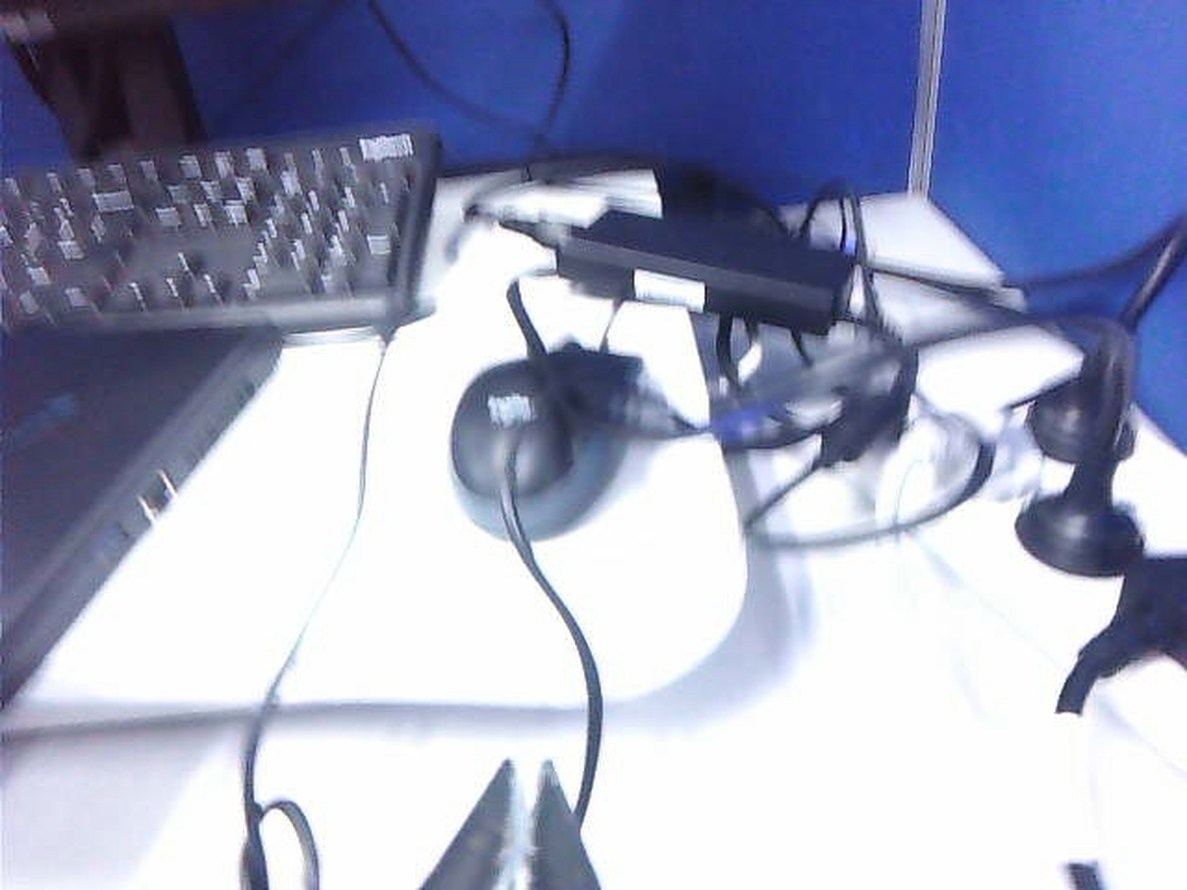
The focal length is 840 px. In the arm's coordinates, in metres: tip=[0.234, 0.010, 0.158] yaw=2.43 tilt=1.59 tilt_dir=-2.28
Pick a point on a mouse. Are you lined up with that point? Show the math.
Mouse: pixel (570, 455)
Going straight down, the gripper lands: below the image
Error right in the image ~ -0.012 m
Error up in the image ~ 0.153 m
Image right, in the arm's axes = (cos(yaw), sin(yaw)) = (cos(2.43), sin(2.43)) = (-0.757, 0.653)
Image up, in the arm's axes = (-sin(yaw), cos(yaw)) = (-0.653, -0.757)
Move = error right * image right + error up * image up = -0.012 * (-0.757, 0.653) + 0.153 * (-0.653, -0.757) = (-0.091, -0.124) m
Goal = tip + move = (0.234, 0.010) + (-0.091, -0.124) = (0.143, -0.114) m
Length of the move = sqrt((-0.091)**2 + (-0.124)**2) = 0.154 m
Lined up (within 0.02 m)? 0.154 >= 0.02, so no
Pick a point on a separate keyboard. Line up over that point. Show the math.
Separate keyboard: pixel (286, 232)
Going straight down, the gripper lands: below the image
Error right in the image ~ -0.167 m
Error up in the image ~ 0.360 m
Image right, in the arm's axes = (cos(yaw), sin(yaw)) = (cos(2.43), sin(2.43)) = (-0.757, 0.653)
Image up, in the arm's axes = (-sin(yaw), cos(yaw)) = (-0.653, -0.757)
Move = error right * image right + error up * image up = -0.167 * (-0.757, 0.653) + 0.360 * (-0.653, -0.757) = (-0.109, -0.382) m
Goal = tip + move = (0.234, 0.010) + (-0.109, -0.382) = (0.125, -0.372) m
Length of the move = sqrt((-0.109)**2 + (-0.382)**2) = 0.397 m
Lined up before the move (within 0.02 m)? 0.397 >= 0.02, so no
